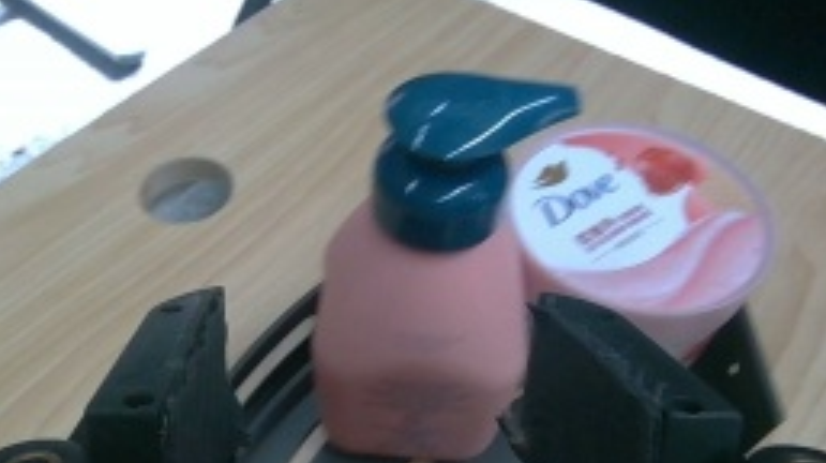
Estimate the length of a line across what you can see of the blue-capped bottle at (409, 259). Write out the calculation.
Physical span ≈ 6.1 cm
Opposite edges: (331, 244), (523, 283)
Apparent span = √((523 - 331)² + (283 - 244)²) = 196 px
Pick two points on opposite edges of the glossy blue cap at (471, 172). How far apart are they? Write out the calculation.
Physical span ≈ 4.4 cm
Opposite edges: (462, 247), (483, 78)
Apparent span = √((483 - 462)² + (247 - 78)²) = 170 px
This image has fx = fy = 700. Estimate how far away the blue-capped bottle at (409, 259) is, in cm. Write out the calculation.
Distance from the camera = focal length × physical span / apparent span = 700 × 6.1 / 196 = 21.8 cm
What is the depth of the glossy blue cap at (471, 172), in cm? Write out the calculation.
Distance from the camera = focal length × physical span / apparent span = 700 × 4.4 / 170 = 18.1 cm
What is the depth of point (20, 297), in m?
0.332
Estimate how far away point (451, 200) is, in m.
0.182
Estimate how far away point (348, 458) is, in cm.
28.0
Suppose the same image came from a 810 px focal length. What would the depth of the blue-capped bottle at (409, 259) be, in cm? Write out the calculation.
Distance from the camera = focal length × physical span / apparent span = 810 × 6.1 / 196 = 25.2 cm
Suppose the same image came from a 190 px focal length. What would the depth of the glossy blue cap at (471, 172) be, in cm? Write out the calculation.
Distance from the camera = focal length × physical span / apparent span = 190 × 4.4 / 170 = 4.9 cm
